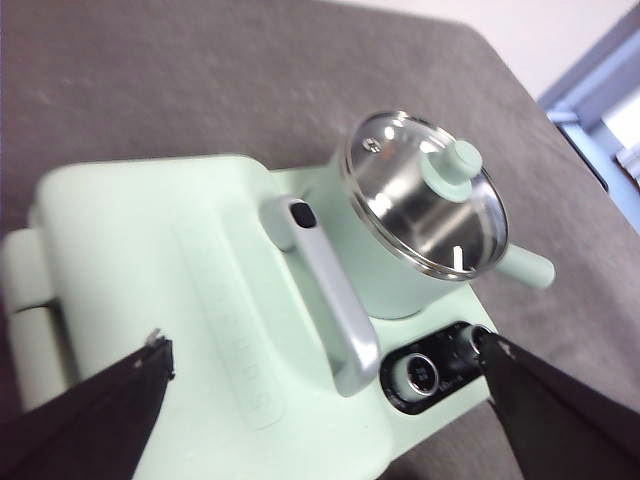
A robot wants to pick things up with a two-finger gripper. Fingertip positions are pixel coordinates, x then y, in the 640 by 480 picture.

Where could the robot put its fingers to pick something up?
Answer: [[271, 297], [352, 280]]

